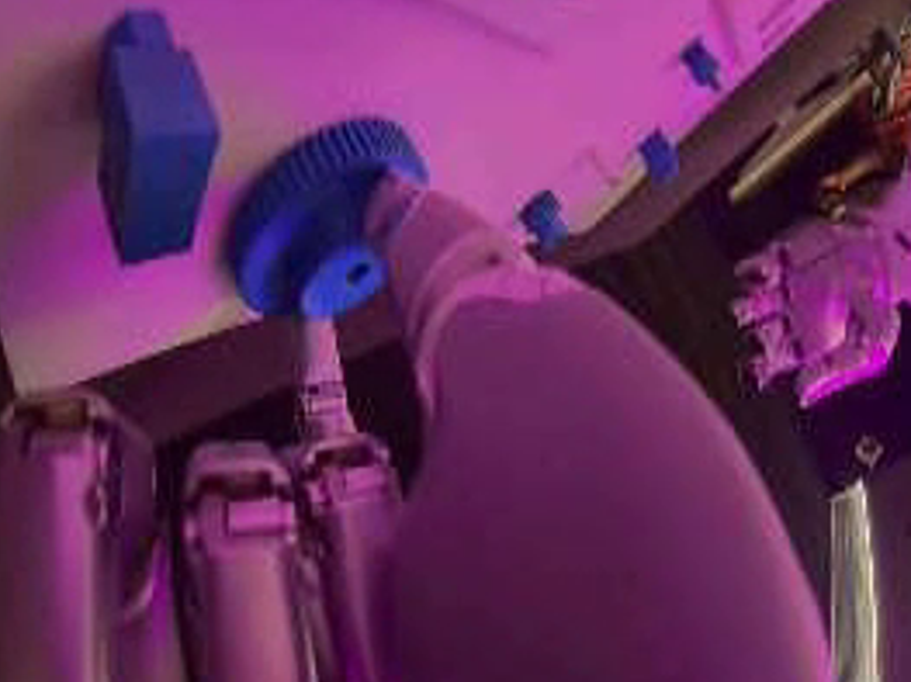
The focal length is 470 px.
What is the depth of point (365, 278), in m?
0.14
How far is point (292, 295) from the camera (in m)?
0.12
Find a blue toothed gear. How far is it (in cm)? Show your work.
Pixel: (320, 212)
Endpoints: (277, 316), (361, 119)
Apparent span = sqrt((361 - 277)^2 + (316 - 119)^2) = 214 px
True span ≈ 5.1 cm
Depth = focal length * true span / apparent span = 470 * 5.1 / 214 = 11.2 cm
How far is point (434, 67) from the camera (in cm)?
10.0
